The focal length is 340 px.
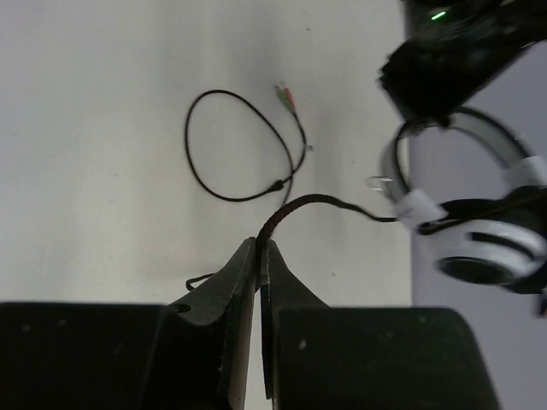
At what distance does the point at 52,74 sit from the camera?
364mm

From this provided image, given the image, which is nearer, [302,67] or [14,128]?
[14,128]

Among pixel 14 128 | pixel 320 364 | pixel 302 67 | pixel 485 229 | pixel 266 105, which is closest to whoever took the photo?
pixel 320 364

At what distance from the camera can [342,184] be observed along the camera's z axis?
59.9cm

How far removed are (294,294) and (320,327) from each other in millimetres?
54

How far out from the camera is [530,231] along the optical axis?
274 mm

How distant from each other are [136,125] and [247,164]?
6.27 inches

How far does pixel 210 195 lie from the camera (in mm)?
457

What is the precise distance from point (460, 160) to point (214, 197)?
47.5 cm

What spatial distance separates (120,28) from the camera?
1.335 ft

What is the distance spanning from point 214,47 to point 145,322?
514mm

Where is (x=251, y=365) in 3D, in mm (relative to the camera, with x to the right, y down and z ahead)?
(-4, 25, 55)

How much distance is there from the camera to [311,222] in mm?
553

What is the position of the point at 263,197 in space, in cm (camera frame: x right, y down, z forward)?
(-1.5, -1.9, 50.4)

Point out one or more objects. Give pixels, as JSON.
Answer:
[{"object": "thin black cable", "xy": [315, 198]}]

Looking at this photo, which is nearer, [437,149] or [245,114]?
[245,114]

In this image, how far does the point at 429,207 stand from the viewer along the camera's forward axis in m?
0.298

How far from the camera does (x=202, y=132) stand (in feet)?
1.500
